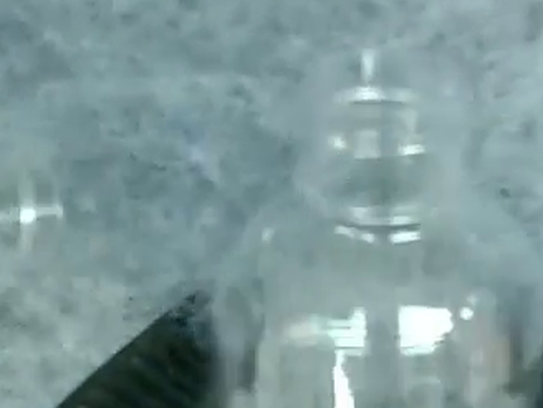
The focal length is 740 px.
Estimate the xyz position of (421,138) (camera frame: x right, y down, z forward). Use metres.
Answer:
(0.020, -0.009, 0.100)

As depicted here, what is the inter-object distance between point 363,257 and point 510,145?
0.03m

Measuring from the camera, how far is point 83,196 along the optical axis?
0.385ft

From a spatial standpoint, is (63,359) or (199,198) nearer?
(199,198)

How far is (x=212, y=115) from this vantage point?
107mm

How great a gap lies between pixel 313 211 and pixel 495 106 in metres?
0.03

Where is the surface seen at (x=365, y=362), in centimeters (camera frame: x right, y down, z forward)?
(1.3, 2.2, 10.5)

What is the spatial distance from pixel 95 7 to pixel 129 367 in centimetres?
4.8

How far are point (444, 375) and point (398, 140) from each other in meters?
0.03

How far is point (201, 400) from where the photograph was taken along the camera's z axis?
10.2 centimetres

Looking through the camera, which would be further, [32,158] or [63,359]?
[63,359]

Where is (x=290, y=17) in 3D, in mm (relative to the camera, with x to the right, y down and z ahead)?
(2, -25, 97)

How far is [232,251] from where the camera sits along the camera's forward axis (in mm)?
115

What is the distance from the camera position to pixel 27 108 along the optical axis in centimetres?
11.0

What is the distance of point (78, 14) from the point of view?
0.334ft

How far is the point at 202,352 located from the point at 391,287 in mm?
28

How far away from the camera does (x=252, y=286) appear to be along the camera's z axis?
11.1cm

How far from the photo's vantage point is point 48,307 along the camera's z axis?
0.13 m

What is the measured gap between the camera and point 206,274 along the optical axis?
12.0 cm

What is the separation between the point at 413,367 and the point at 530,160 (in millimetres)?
34
